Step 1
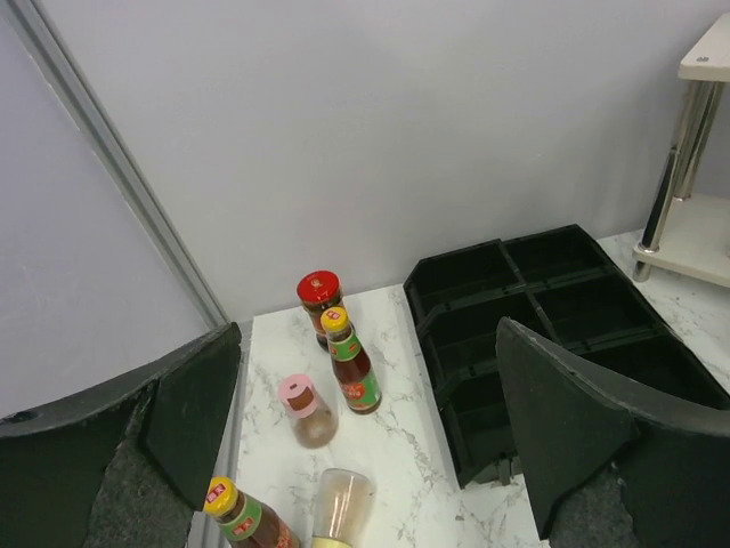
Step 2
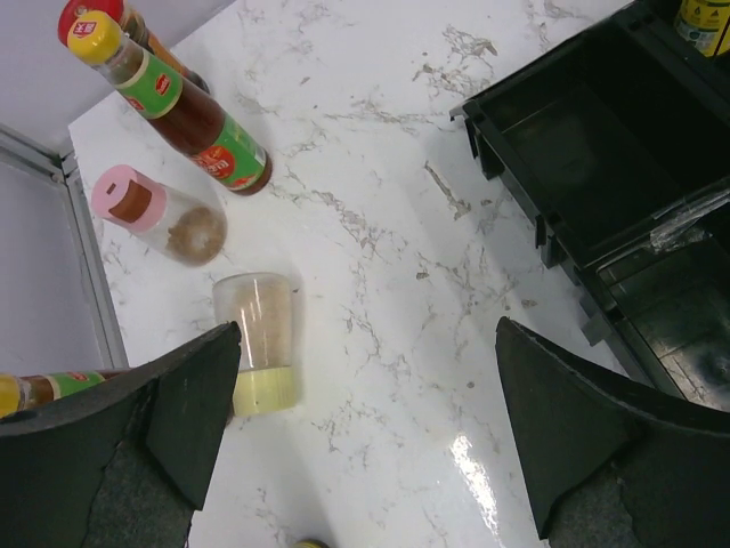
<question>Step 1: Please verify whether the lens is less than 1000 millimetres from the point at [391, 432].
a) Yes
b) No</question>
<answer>a) Yes</answer>
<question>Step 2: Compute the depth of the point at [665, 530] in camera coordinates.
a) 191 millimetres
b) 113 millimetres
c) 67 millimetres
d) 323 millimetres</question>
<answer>c) 67 millimetres</answer>
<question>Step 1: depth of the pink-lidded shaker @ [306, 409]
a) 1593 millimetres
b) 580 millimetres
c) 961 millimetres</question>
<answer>b) 580 millimetres</answer>
